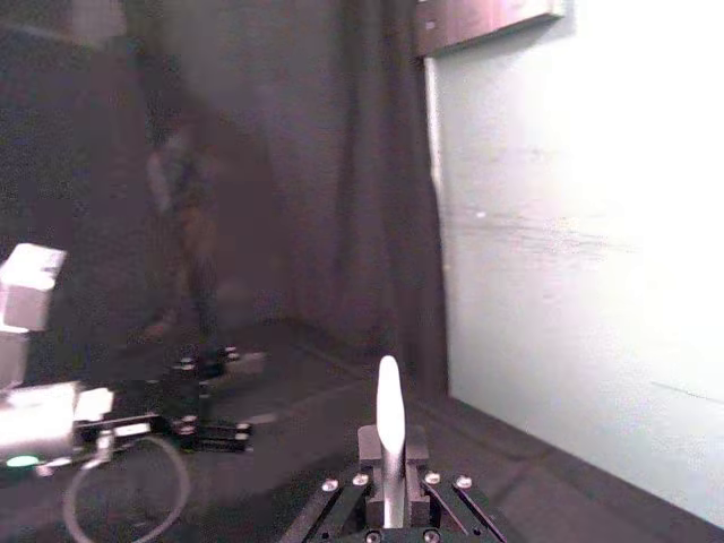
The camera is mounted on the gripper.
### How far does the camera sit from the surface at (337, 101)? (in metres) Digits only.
0.826

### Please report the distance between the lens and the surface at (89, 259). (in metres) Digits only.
0.720

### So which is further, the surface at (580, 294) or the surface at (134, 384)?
surface at (580, 294)

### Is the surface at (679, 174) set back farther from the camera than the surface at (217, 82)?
no

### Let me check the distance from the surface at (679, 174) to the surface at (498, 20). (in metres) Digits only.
0.346

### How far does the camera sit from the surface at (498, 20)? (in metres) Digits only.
0.679

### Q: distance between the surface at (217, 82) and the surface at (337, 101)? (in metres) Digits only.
0.214

